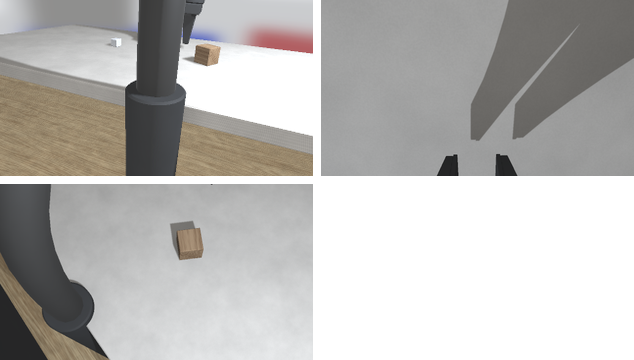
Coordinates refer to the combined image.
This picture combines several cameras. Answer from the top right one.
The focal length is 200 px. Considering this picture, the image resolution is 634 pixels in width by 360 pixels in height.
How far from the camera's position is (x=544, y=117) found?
0.092 meters

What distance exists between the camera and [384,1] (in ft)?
0.245

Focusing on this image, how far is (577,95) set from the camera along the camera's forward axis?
0.292 feet

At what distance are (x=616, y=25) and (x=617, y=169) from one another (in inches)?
2.85

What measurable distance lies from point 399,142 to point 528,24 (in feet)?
0.253

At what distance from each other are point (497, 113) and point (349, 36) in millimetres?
68

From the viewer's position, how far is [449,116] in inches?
3.55

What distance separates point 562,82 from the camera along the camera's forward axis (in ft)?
0.285

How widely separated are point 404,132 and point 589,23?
9.2 cm

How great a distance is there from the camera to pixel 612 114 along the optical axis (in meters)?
0.093

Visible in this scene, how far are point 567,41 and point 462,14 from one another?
0.044 m

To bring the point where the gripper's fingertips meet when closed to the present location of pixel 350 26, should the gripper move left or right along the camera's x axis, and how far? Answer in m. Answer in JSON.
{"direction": "left", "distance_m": 0.049}

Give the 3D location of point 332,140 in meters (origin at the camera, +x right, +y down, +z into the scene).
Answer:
(-0.067, 0.024, 0.092)

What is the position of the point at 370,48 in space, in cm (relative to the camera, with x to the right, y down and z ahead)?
(-4.3, -1.6, 8.0)

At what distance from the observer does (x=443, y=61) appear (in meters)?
0.082

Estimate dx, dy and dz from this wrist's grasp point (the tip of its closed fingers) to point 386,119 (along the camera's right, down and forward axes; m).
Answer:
(-0.041, -0.020, 0.008)

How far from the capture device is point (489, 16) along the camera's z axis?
0.077m

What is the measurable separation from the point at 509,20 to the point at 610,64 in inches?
1.88

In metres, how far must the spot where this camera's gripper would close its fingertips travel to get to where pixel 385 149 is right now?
0.046

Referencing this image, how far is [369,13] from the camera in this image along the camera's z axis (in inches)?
2.98

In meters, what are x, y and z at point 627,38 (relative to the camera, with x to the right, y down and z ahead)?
(0.062, -0.020, 0.082)
